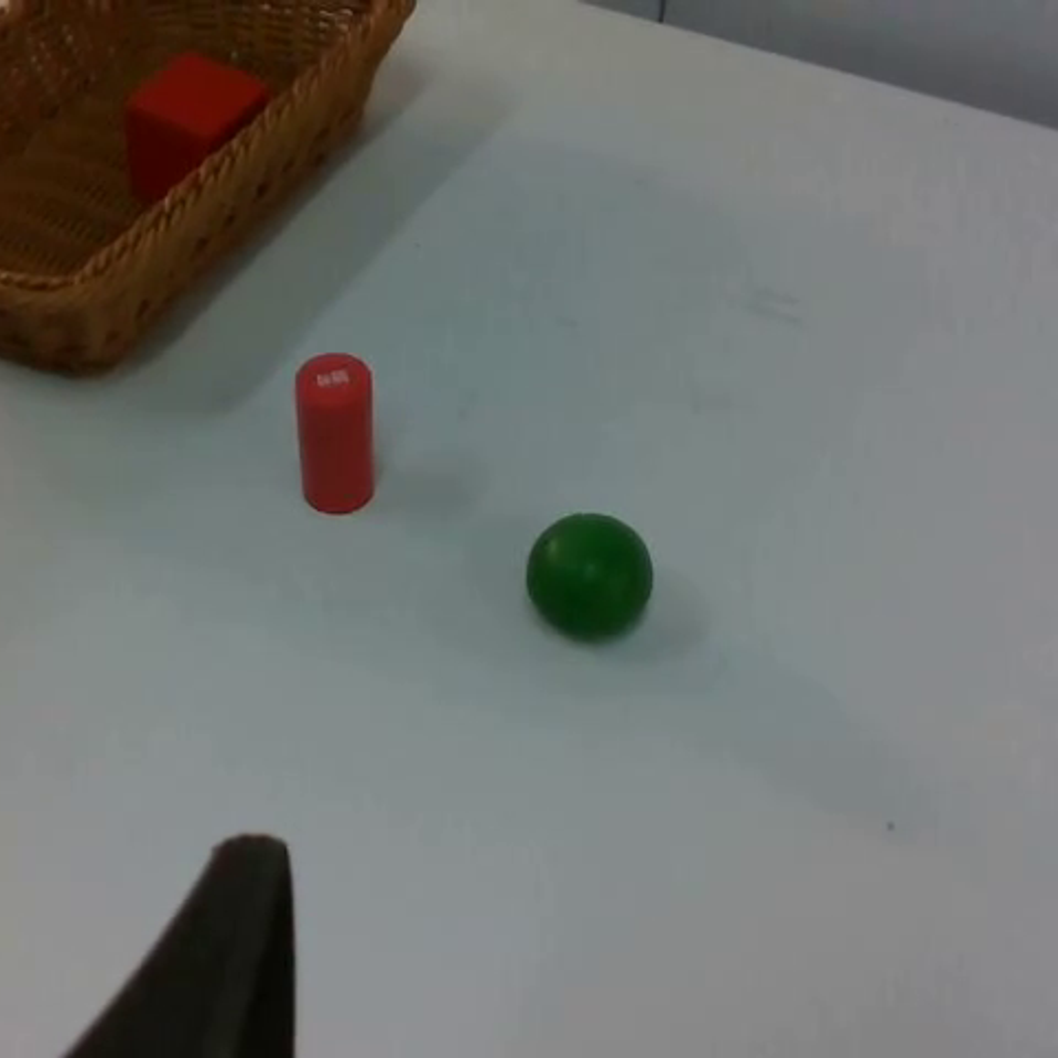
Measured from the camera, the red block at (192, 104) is 0.602 m away.
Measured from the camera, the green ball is 0.462 m away.
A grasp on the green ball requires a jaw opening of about 0.043 m.
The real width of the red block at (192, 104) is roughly 0.064 m.
